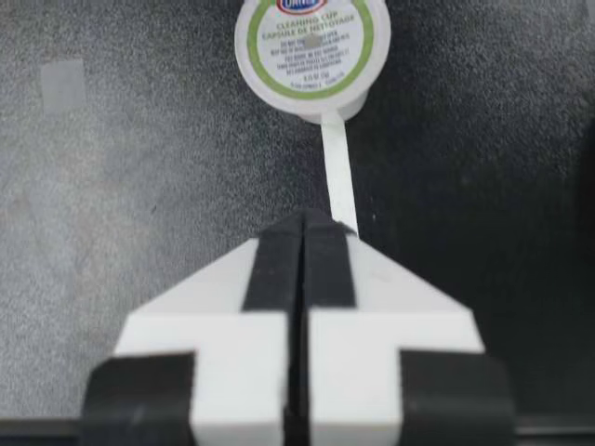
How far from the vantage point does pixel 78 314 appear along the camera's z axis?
0.234 metres

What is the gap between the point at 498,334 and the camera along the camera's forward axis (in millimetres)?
214

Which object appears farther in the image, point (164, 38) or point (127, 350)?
point (164, 38)

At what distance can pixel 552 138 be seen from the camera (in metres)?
0.217

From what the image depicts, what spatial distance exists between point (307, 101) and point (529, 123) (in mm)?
88

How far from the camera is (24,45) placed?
0.245 m

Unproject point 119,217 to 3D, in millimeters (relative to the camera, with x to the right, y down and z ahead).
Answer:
(-69, -5, 234)

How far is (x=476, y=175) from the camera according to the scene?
0.719 feet

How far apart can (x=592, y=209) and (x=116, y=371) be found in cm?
19.8

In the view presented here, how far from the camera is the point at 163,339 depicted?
6.8 cm

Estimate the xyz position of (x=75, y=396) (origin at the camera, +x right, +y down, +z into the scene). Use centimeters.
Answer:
(-8.6, 6.5, 23.1)

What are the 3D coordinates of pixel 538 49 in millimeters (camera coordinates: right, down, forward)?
(91, -68, 220)

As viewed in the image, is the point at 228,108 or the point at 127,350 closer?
the point at 127,350

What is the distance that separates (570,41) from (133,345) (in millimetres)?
211

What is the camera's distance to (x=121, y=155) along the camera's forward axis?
23.6 cm

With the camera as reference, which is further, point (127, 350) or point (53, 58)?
point (53, 58)

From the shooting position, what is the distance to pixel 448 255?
21.8 cm

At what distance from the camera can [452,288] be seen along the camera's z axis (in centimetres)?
21.7

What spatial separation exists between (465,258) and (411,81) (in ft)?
0.229

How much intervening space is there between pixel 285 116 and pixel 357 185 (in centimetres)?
3.9
